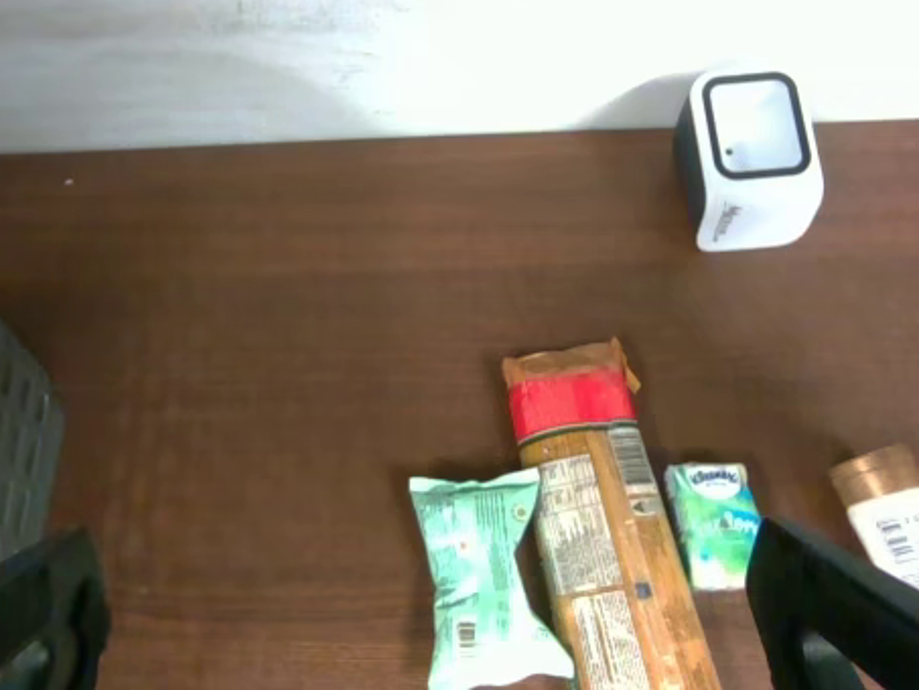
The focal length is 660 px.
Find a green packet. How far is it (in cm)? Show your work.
Location: (709, 496)
Endpoints: (704, 464), (734, 589)
Apparent size = sqrt((734 - 704)**2 + (589 - 464)**2) = 129 px
Physical size ~ 7.6 cm
Depth = focal length * physical size / apparent size = 660 * 7.6 / 129 = 38.9 cm
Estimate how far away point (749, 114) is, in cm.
50.8
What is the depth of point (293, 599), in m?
0.43
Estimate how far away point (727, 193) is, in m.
0.50
